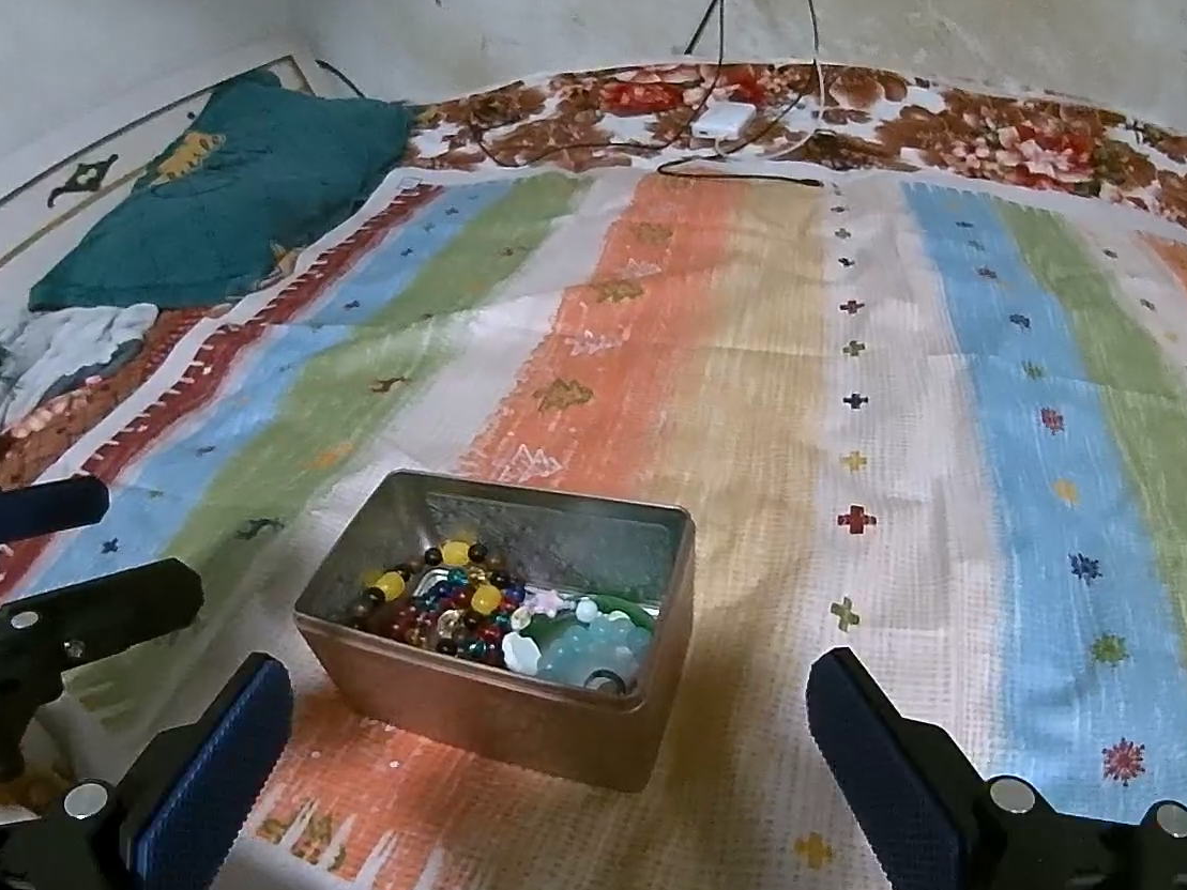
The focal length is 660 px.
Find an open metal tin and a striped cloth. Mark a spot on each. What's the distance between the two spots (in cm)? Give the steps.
Open metal tin: at (663, 641), depth ≈ 21.8 cm
Striped cloth: at (1043, 449), depth ≈ 32.5 cm
Difference in the image plane ≈ 27.2 cm
Depth difference = 32.5 − 21.8 = 10.7 cm
Total distance = √(difference in the image plane² + depth difference²) = √(27.2² + 10.7²) = 29.2 cm
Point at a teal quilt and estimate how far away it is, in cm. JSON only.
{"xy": [231, 203], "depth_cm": 72.8}
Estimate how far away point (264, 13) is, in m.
0.99
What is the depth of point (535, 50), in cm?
102.4
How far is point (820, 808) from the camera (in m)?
0.21
